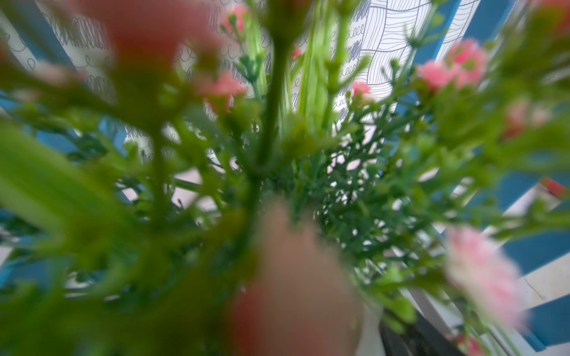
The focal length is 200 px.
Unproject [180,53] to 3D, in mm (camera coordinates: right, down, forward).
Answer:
(-24, -26, 47)

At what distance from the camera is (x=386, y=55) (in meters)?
0.37

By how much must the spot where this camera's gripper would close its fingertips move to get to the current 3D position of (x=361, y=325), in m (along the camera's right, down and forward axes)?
(0.021, -0.013, -0.043)

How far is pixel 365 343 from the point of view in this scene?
2.58 inches

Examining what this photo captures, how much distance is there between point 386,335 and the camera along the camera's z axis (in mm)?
62

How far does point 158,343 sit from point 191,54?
61 millimetres

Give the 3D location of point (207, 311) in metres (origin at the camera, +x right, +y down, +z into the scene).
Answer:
(-0.016, 0.029, 0.044)

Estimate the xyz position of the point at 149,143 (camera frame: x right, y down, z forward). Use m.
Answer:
(-0.031, -0.006, 0.047)

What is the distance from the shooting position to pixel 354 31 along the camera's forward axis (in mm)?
322

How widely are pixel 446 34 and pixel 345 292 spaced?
545 millimetres

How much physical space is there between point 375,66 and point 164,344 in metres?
0.45

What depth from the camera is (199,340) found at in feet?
0.14

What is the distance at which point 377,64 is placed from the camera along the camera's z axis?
0.38 meters

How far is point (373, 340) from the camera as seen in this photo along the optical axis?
2.60 inches

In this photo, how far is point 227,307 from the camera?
45 millimetres

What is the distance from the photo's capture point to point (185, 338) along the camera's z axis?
59mm

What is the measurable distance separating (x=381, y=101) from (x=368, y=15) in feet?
1.08
